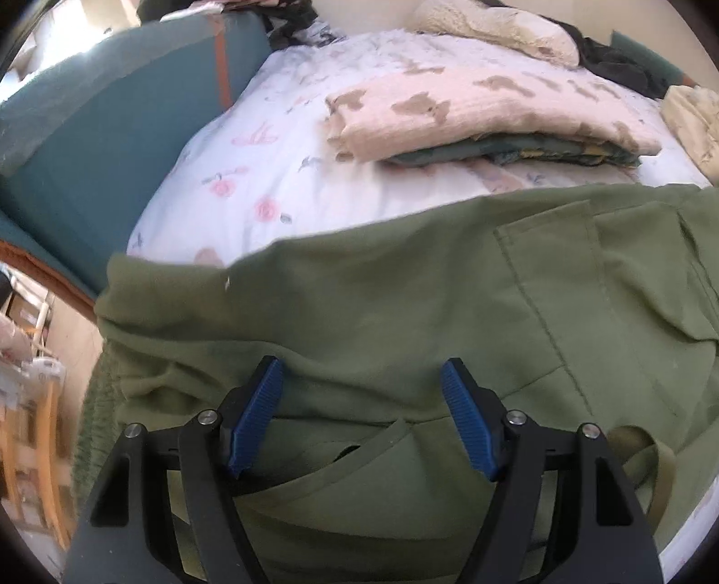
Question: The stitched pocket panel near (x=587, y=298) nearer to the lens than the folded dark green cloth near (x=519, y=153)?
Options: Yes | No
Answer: Yes

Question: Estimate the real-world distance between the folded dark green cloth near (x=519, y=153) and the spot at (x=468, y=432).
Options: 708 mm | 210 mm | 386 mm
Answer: 210 mm

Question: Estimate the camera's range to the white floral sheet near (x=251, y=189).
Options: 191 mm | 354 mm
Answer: 191 mm

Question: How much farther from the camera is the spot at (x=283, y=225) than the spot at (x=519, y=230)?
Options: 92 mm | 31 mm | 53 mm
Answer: 53 mm

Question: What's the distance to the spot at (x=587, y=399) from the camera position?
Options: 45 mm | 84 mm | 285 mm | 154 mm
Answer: 84 mm

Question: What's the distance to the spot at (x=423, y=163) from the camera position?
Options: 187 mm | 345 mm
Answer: 187 mm

